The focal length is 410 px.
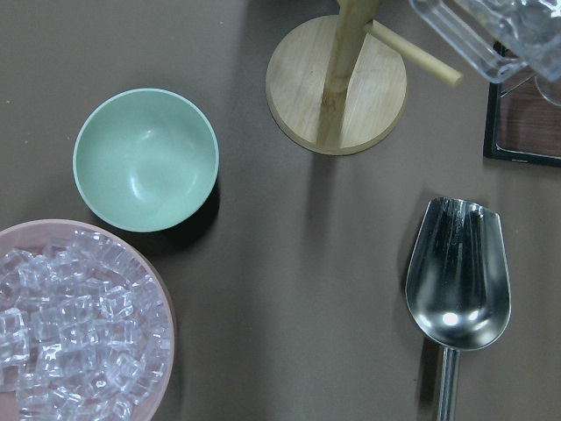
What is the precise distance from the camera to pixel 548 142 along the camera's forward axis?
419 millimetres

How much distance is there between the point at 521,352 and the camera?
40.4 cm

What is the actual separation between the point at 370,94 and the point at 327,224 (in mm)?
143

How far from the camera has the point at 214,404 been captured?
403 millimetres

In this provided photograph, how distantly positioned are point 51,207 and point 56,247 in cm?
10.1

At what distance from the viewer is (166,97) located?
1.256ft

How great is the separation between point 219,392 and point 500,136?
1.275 ft

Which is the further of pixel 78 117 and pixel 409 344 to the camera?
pixel 78 117

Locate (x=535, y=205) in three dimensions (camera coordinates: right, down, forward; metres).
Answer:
(0.263, -0.004, 0.419)

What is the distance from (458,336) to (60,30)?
520 millimetres

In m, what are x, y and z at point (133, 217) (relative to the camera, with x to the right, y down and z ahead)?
(-0.143, 0.008, 0.393)

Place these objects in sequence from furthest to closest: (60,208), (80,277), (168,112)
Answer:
(60,208) > (168,112) > (80,277)

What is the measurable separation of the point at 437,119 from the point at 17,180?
45.1 centimetres

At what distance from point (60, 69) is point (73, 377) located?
0.32m

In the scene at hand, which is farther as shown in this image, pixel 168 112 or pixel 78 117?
pixel 78 117

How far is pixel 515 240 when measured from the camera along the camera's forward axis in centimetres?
41.6

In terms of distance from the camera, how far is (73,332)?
0.36 metres

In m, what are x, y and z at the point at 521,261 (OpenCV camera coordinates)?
(0.246, 0.054, 0.413)

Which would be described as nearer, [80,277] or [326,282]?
[80,277]

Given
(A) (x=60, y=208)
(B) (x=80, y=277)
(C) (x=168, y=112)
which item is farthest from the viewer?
(A) (x=60, y=208)

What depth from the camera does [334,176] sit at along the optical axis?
0.43 meters

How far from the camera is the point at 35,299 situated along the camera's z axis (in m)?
0.36

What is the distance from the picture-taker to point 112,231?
0.42 m
